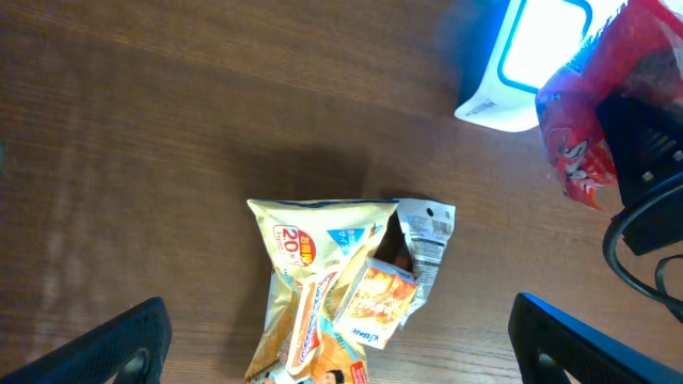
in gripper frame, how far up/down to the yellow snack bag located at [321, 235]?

8.4 centimeters down

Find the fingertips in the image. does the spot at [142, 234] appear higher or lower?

higher

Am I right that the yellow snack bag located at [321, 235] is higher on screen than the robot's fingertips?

yes

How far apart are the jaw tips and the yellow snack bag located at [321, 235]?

19.0 centimeters

